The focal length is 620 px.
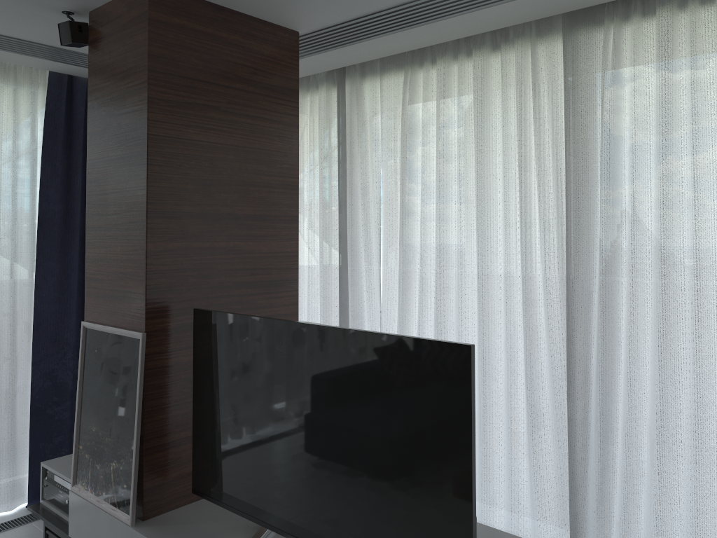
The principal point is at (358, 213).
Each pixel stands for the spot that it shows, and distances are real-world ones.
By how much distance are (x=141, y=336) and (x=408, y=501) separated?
1.19 meters

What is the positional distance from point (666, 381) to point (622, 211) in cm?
71

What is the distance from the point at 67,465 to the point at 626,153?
2895 mm

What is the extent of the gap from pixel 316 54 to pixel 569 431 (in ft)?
7.37

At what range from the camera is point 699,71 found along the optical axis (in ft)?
8.05

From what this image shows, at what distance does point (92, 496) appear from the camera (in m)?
2.48

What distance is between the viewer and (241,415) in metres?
2.18

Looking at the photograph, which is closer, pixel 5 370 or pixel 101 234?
pixel 101 234

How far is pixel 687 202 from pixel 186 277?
2.03m

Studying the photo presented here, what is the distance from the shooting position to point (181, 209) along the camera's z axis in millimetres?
2467

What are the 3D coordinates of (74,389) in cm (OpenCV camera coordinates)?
(-176, 109, 383)

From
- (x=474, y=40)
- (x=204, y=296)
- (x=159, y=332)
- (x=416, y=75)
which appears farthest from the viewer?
(x=416, y=75)

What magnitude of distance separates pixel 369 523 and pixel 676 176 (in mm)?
1777

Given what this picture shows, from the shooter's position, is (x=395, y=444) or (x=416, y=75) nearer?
(x=395, y=444)

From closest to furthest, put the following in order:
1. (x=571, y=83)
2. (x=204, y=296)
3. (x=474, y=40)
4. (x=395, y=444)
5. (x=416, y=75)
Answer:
(x=395, y=444)
(x=204, y=296)
(x=571, y=83)
(x=474, y=40)
(x=416, y=75)

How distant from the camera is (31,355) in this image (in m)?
3.61

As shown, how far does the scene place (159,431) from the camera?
7.78 feet

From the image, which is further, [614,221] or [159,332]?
[614,221]

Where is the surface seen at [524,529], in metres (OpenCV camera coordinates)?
(0.78, 1.50, 2.93)

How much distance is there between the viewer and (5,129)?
3576mm

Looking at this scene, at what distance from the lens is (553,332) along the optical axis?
9.30 feet

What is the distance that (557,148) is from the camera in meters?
2.84

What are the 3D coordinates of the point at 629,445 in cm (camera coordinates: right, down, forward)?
(113, 96, 257)
